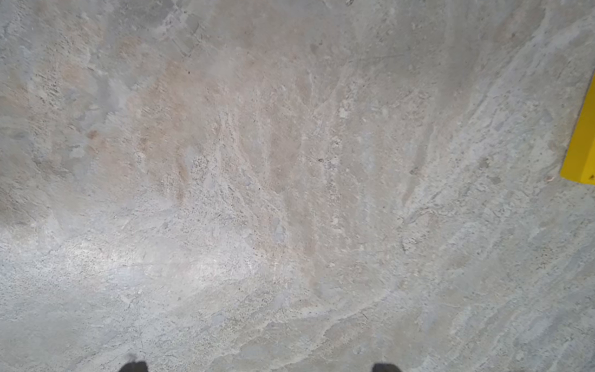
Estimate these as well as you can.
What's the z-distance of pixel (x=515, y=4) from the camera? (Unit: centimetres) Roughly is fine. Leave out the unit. 20
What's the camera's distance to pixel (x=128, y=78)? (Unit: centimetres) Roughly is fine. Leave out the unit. 18
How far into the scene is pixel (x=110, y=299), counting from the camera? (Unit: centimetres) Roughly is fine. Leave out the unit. 21
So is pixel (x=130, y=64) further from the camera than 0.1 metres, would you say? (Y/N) Y
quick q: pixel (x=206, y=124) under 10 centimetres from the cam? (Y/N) N
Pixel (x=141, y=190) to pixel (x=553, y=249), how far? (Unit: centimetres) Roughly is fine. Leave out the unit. 26
